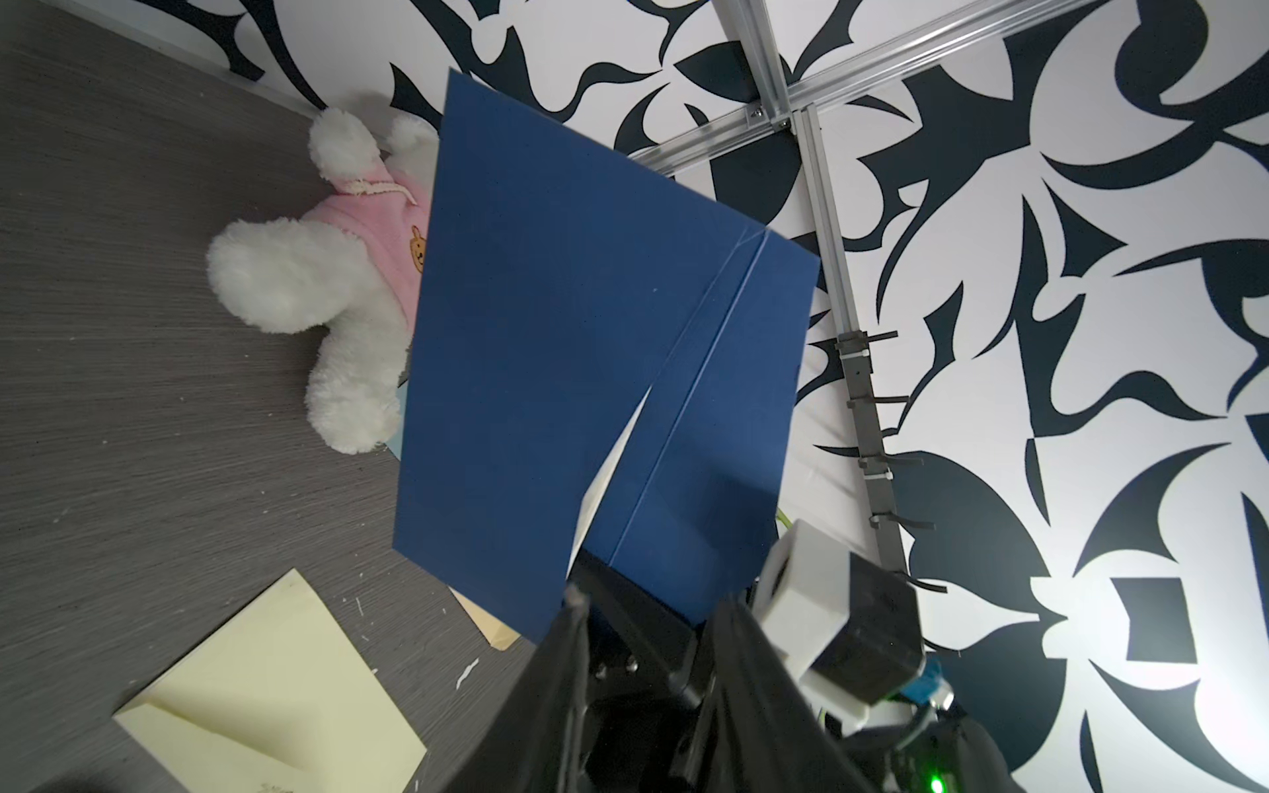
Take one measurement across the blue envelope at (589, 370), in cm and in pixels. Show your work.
Physical size ≈ 16.0 cm
Edges: (413, 346), (794, 398)
Size in pixels = sqrt((794 - 413)^2 + (398 - 346)^2) = 385 px
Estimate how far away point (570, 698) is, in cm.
7.6
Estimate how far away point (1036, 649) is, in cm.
55.6
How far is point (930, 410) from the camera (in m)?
0.590
